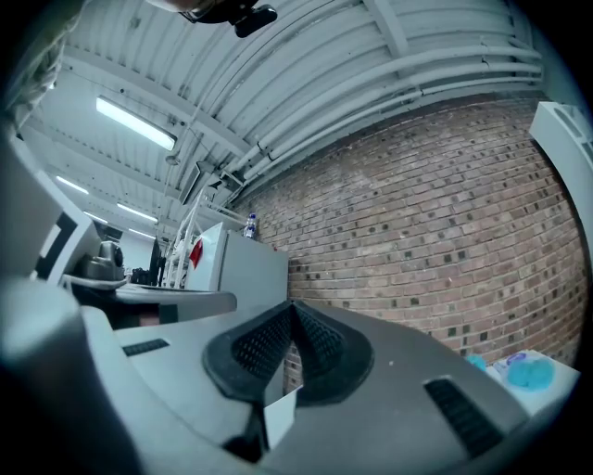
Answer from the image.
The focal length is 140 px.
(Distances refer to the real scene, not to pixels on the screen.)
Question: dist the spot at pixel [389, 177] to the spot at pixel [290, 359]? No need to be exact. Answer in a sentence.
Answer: Measured point to point, the spot at pixel [389, 177] and the spot at pixel [290, 359] are 54 in apart.

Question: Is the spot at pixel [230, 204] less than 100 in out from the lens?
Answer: yes

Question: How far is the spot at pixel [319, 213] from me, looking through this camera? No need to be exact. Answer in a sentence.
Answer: The range from the camera to the spot at pixel [319, 213] is 41 in.

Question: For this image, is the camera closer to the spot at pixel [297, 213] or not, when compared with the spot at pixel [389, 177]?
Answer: no

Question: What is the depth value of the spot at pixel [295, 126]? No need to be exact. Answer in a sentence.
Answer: The estimated depth of the spot at pixel [295, 126] from the camera is 51 in.

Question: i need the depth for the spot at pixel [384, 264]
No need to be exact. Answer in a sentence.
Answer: The depth of the spot at pixel [384, 264] is 26 in.

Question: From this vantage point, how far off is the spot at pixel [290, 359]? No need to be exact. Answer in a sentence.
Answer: Measured from the camera, the spot at pixel [290, 359] is 31 in away.

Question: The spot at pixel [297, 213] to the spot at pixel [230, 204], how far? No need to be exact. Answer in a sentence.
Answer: Going straight from the spot at pixel [297, 213] to the spot at pixel [230, 204] covers 60 in.

